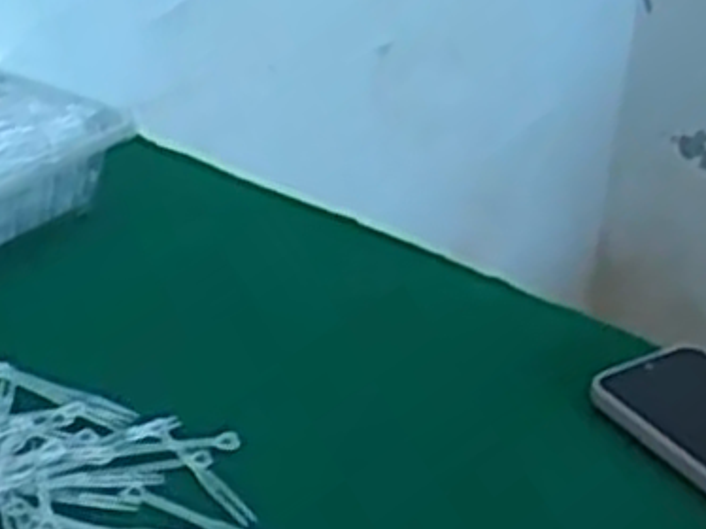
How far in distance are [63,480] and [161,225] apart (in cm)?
21.1

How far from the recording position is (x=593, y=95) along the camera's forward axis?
149.7 cm

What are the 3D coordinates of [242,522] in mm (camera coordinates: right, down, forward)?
(-49, 114, 616)

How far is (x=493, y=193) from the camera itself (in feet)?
5.010

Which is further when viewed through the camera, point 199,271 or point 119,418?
point 199,271

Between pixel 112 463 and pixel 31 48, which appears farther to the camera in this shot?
pixel 31 48

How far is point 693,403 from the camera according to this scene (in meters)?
0.672

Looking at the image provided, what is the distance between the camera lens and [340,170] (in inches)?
54.88

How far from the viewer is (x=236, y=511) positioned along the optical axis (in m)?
0.622

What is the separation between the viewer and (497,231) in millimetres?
1562

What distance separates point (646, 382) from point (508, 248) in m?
0.882

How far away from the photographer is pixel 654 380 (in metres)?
0.694

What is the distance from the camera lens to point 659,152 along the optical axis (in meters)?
1.620

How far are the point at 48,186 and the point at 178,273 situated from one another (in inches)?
3.67

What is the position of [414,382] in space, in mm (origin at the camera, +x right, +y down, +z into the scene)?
(31, 59, 700)

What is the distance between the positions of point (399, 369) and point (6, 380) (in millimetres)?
195

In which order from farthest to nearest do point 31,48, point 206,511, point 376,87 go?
point 376,87
point 31,48
point 206,511

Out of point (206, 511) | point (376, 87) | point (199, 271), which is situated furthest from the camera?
point (376, 87)

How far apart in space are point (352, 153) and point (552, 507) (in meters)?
0.768

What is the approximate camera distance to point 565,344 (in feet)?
2.373

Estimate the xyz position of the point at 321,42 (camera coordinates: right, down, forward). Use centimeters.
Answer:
(-2.9, -20.5, 129.0)

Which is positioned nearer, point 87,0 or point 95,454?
point 95,454

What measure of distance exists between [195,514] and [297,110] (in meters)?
0.767
